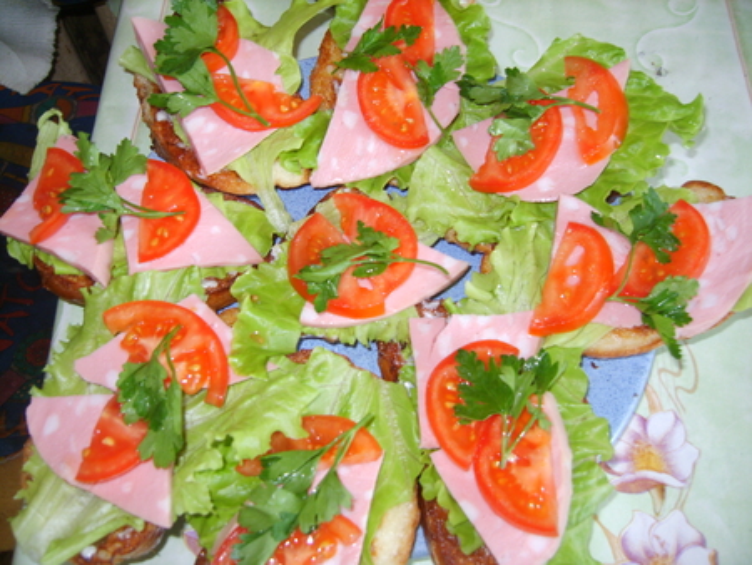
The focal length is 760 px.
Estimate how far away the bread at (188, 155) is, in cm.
42.4
